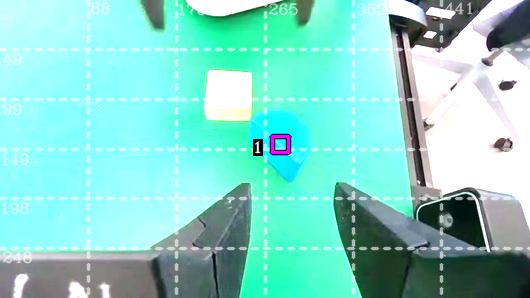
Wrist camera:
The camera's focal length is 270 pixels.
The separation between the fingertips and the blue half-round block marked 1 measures 4.6 centimeters.
